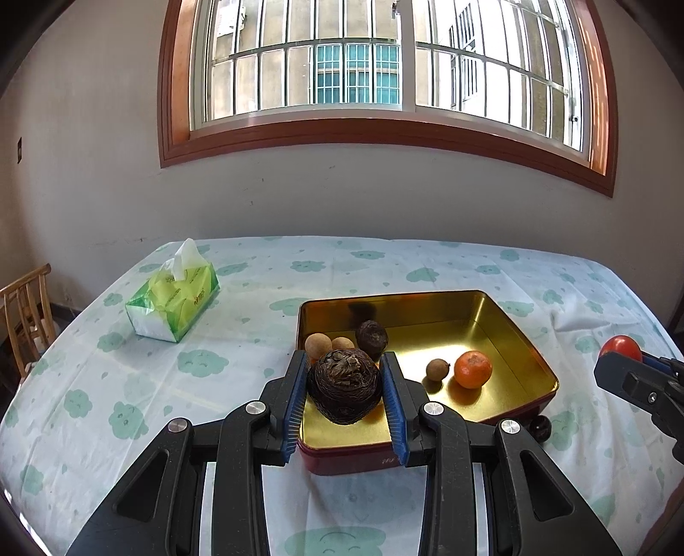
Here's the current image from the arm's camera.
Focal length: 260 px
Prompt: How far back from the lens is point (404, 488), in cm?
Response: 15.9

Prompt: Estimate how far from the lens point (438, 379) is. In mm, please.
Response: 247

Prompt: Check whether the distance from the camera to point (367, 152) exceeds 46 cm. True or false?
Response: true

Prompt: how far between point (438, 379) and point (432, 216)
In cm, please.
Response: 53.2

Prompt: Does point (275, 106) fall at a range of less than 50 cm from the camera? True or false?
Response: false

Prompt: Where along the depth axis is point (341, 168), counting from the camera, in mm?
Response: 632

